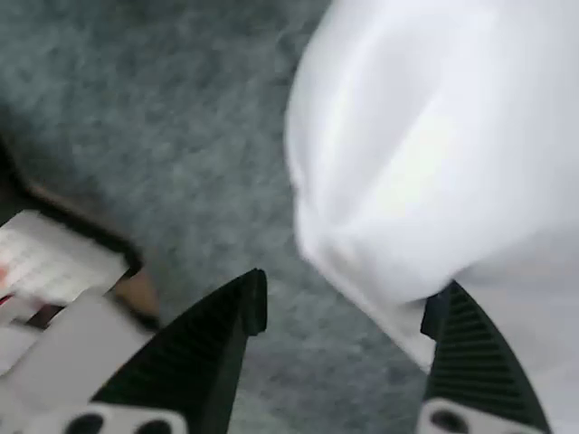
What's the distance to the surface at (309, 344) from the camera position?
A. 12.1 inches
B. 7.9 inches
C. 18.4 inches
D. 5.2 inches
B
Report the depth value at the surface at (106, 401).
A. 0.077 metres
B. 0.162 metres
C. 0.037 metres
A
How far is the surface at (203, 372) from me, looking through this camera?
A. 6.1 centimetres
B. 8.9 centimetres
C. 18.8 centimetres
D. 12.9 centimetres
B
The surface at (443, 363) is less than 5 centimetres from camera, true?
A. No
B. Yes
A
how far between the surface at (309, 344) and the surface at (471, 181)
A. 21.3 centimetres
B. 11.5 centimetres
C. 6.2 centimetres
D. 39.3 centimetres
B
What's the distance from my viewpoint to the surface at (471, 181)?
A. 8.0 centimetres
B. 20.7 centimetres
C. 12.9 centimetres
C
